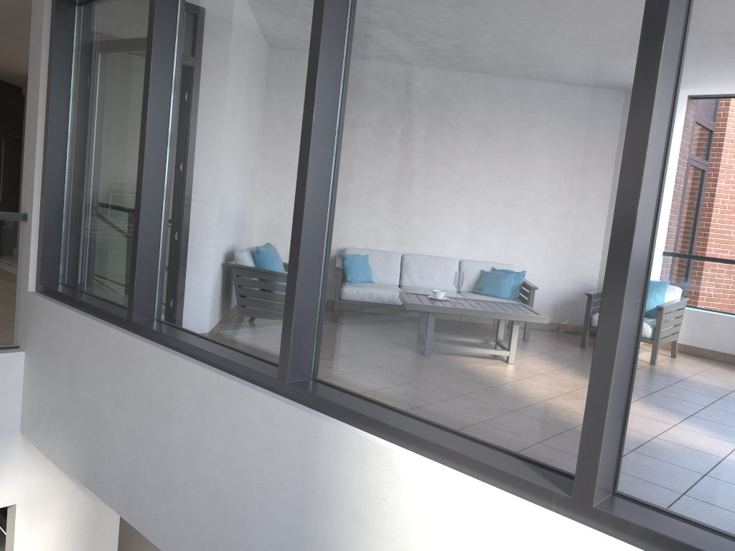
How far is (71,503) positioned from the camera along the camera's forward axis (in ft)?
15.0

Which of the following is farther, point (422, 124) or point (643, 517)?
point (422, 124)

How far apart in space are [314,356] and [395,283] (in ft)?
1.69

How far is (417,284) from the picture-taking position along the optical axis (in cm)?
222

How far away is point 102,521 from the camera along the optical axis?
4765 millimetres

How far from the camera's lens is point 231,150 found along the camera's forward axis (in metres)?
2.94

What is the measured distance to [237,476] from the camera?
2628mm

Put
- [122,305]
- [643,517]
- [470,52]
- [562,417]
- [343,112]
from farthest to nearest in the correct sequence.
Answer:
1. [122,305]
2. [343,112]
3. [470,52]
4. [562,417]
5. [643,517]

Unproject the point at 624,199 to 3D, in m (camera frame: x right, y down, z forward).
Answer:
(0.65, -0.19, 1.61)

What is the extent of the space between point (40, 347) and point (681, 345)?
3.72 m

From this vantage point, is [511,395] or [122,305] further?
[122,305]

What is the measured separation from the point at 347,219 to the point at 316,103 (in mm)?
449

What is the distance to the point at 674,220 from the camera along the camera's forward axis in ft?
5.42

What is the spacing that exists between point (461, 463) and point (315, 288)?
92cm

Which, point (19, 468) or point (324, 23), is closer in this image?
point (324, 23)

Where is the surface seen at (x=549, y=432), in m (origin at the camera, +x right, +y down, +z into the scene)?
(0.54, 0.47, 1.88)

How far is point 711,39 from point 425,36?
0.92 metres

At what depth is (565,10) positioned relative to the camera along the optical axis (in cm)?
185

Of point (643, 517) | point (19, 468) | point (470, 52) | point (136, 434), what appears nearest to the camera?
point (643, 517)

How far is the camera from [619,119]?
1745mm

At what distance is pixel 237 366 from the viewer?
2699mm

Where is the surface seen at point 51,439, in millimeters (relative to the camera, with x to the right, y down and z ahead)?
(-1934, 1003, 3893)

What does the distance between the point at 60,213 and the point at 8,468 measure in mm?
1720
